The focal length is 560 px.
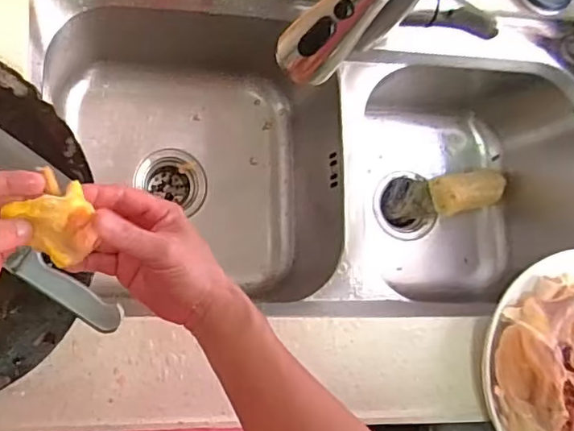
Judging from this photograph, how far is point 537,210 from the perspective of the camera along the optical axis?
940mm

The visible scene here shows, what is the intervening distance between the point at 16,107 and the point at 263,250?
16.97 inches

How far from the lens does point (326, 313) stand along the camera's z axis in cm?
69.8

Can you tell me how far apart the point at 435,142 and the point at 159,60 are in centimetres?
46.7

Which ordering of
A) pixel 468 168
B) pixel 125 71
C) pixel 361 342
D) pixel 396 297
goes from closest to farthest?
pixel 361 342
pixel 396 297
pixel 125 71
pixel 468 168

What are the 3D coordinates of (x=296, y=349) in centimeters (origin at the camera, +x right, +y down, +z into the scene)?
(0.6, 15.1, 63.4)

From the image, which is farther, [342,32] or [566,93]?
[566,93]

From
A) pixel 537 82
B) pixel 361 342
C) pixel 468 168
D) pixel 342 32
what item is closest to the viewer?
pixel 342 32

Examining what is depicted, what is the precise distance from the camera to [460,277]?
95.4 centimetres

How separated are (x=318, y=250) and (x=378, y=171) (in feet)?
0.752

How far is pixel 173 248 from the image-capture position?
1.326 ft

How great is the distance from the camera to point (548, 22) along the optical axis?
34.11 inches

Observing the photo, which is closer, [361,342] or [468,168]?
[361,342]

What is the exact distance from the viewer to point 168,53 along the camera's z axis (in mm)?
830

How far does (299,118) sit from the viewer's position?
0.868m

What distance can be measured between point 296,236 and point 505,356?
0.311 m

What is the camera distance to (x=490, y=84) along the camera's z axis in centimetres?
96.8

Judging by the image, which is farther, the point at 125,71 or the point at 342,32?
the point at 125,71

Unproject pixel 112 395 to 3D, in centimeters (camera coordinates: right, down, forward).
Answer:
(-18.6, 19.3, 55.8)

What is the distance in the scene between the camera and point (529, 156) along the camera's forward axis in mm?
947

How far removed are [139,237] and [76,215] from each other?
4.8cm

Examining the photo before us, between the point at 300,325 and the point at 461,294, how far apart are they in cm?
38.2

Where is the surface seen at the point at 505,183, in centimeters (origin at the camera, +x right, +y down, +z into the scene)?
(32.3, -4.6, 96.0)
